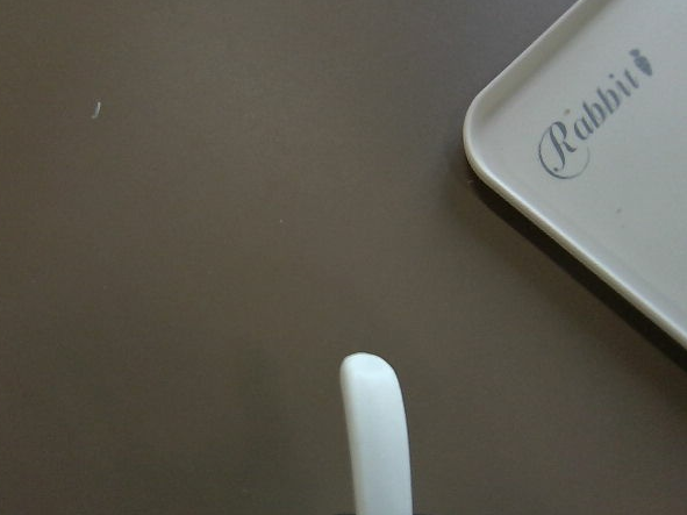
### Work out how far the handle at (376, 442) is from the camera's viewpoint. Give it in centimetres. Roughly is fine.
13 centimeters.

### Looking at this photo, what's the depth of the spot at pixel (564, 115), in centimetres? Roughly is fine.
27 centimeters.

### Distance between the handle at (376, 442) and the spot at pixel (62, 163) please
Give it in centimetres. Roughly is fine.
24 centimeters.

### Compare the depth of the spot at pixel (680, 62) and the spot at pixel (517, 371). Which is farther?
The spot at pixel (680, 62).

